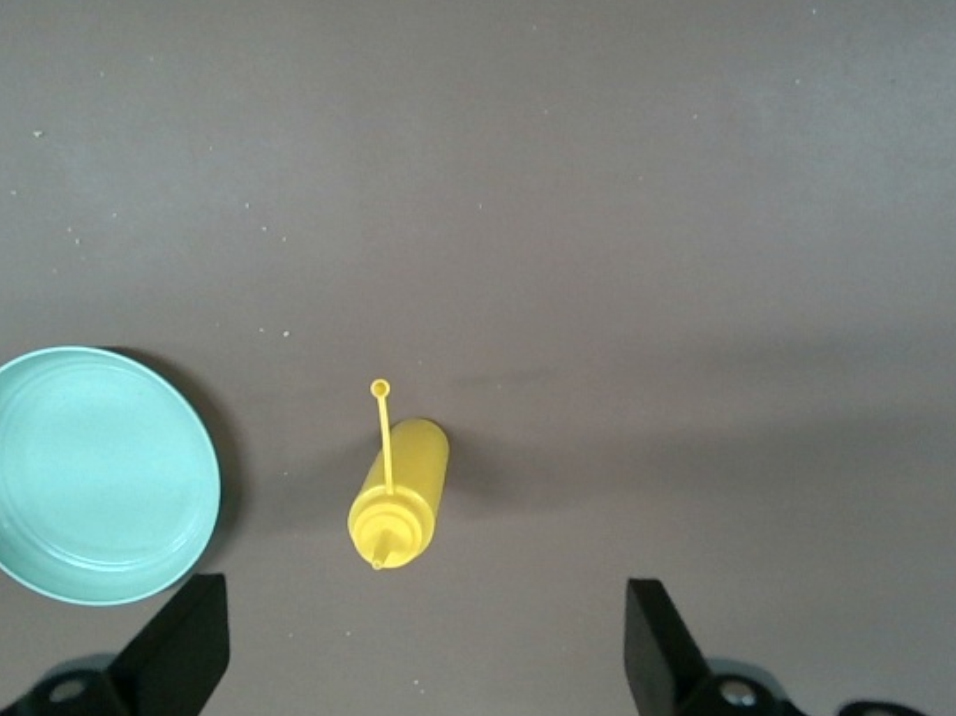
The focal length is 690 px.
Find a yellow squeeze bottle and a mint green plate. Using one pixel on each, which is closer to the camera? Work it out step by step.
Yellow squeeze bottle: at (394, 510), depth: about 36.2 cm
Mint green plate: at (83, 466), depth: about 51.3 cm
Comparison: 36.2 < 51.3
Closer: yellow squeeze bottle
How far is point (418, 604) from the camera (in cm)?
53.2
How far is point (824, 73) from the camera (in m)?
0.462
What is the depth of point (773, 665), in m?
0.533
